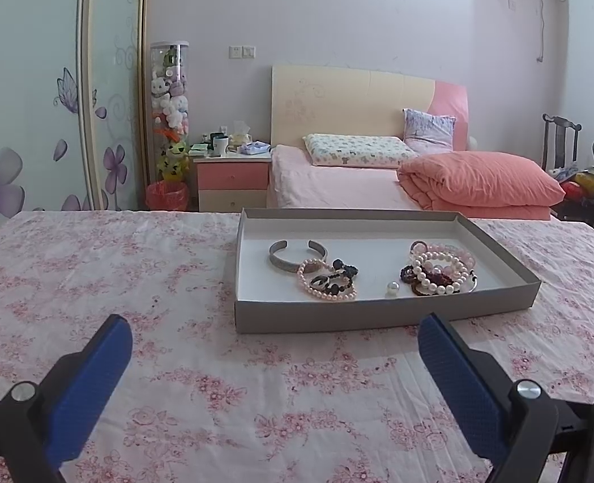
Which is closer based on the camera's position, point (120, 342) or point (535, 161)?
point (120, 342)

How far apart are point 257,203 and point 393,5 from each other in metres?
1.725

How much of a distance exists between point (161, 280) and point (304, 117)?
206.8cm

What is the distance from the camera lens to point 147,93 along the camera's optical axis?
2063mm

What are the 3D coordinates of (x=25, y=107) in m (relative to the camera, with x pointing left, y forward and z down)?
(0.929, 0.856, -0.449)

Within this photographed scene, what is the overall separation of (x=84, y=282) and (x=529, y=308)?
500 mm

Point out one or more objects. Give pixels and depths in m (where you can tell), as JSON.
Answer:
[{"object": "pink bead bracelet", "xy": [321, 293]}, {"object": "shallow grey tray", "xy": [383, 305], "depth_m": 0.290}, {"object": "flowered pink bedspread", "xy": [63, 283], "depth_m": 0.323}, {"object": "silver cuff", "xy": [298, 251]}]

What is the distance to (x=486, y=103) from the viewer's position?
2377 millimetres

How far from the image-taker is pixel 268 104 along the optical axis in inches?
87.53

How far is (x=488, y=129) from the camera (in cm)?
247.6

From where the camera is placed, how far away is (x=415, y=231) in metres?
0.492

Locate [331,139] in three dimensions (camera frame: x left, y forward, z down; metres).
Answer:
(-0.221, 2.110, -0.637)

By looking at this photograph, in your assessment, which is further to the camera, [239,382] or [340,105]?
[340,105]

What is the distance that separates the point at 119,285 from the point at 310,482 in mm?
272

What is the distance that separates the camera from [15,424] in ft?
0.153

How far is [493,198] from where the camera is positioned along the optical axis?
4.114 feet

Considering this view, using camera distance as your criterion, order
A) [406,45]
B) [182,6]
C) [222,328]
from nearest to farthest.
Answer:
[222,328]
[182,6]
[406,45]

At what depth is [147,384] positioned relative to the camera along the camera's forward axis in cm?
22.7
